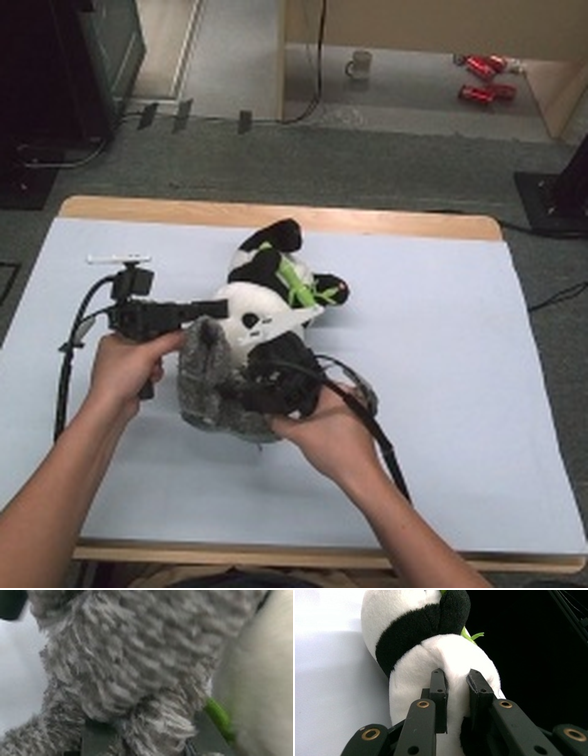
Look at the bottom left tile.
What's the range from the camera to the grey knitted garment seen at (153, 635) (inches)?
Roughly 3.0 inches
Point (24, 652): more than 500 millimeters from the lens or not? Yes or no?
No
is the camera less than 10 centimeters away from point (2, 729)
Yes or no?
No
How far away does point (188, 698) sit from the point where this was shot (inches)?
Roughly 3.3 inches
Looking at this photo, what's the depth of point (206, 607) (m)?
Roughly 0.074 meters
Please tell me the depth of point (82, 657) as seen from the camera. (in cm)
Roughly 8.0 centimeters
